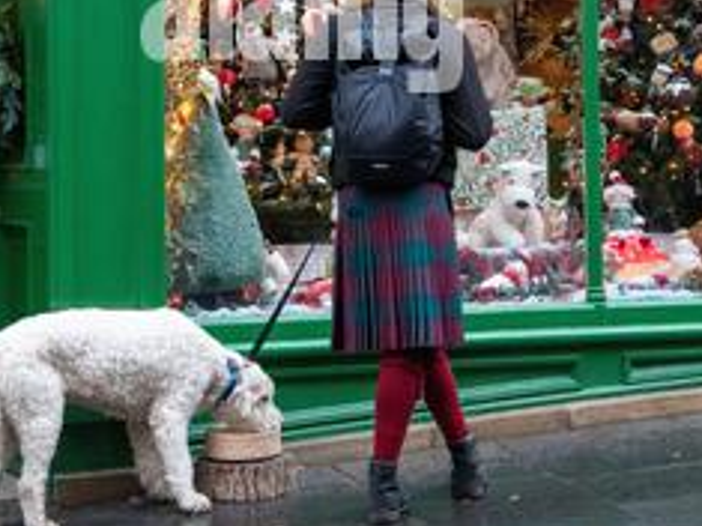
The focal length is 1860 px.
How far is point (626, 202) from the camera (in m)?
8.039
